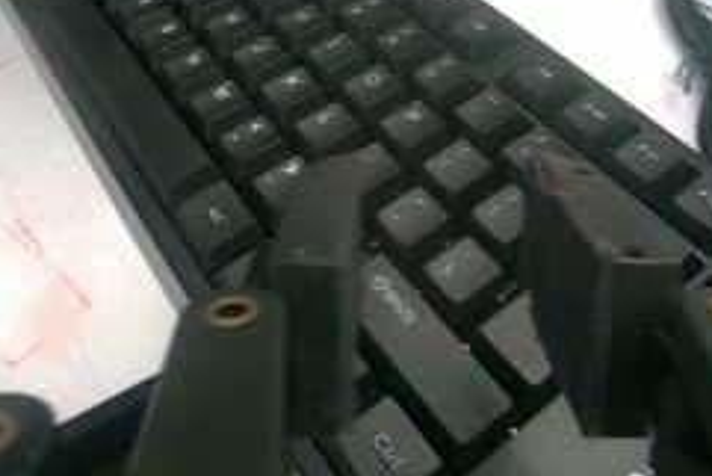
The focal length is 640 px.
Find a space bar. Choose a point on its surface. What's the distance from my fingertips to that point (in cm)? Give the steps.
Where the fingertips would meet: at (436, 208), depth ≈ 11.2 cm
Space bar: at (175, 167), depth ≈ 17.3 cm
Ahead = object depth − fingertip depth = 17.3 − 11.2 = 6.1 cm
Right of the fingertips ≈ -6.5 cm
Down from the fingertips ≈ -0.7 cm
Straight-line distance = √(ahead² + right² + down²) = √(6.1² + (-6.5)² + (-0.7)²) = 8.9 cm
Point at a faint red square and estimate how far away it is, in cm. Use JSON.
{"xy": [16, 297], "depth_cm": 17.0}
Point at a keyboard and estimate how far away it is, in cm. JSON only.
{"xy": [258, 42], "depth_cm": 20.0}
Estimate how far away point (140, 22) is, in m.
0.211
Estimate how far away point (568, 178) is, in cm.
9.1
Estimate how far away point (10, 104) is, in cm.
21.6
